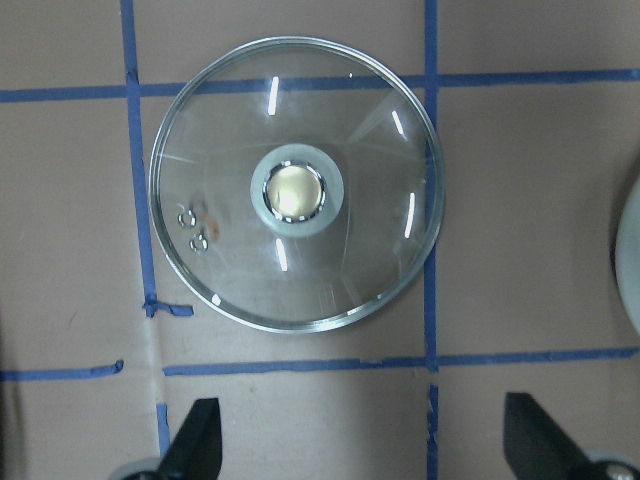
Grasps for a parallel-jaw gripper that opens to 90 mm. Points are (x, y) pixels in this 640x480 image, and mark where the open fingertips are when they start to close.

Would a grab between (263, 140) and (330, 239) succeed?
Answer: Yes

